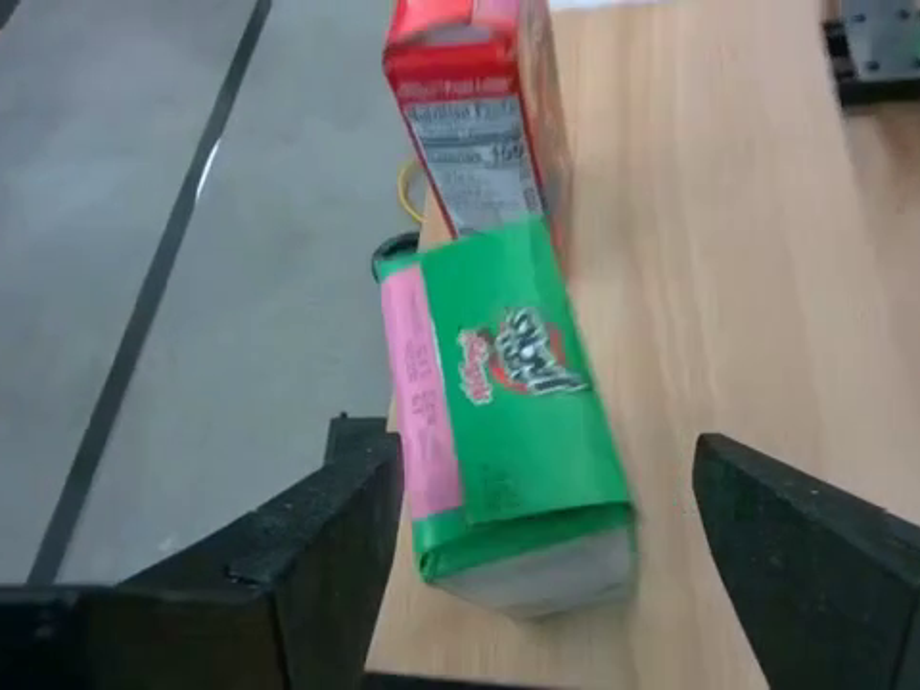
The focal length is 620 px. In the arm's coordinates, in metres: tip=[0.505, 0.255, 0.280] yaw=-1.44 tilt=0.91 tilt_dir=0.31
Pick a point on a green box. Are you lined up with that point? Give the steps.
Green box: at (518, 414)
Going straight down, the gripper lands at: (553, 462)
Offset right in the image ≈ -0.006 m
Offset up in the image ≈ 0.010 m
Image right, in the arm's axes = (cos(yaw), sin(yaw)) = (cos(-1.44), sin(-1.44)) = (0.130, -0.991)
Image up, in the arm's axes = (-sin(yaw), cos(yaw)) = (0.991, 0.130)
Move = offset right × image right + offset up × image up = -0.006 × (0.130, -0.991) + 0.010 × (0.991, 0.130) = (0.009, 0.007) m
New position = tip + move = (0.505, 0.255) + (0.009, 0.007) = (0.514, 0.262) m
Distance to move = √(0.009² + 0.007²) = 0.011 m
Lined up (within 0.02 m)? 0.011 < 0.02, so yes
